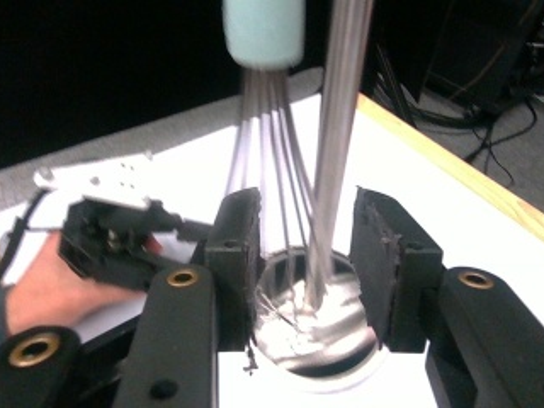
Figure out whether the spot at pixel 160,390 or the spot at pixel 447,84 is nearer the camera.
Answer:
The spot at pixel 160,390.
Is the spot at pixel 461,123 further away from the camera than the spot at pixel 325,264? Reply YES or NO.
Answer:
YES.
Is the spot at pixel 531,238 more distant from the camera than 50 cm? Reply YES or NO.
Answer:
NO.
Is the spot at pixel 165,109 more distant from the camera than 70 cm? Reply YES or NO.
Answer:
YES.
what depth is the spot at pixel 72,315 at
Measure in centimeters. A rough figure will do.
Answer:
29 cm.
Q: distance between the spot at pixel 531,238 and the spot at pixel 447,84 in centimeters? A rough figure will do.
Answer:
133 cm.
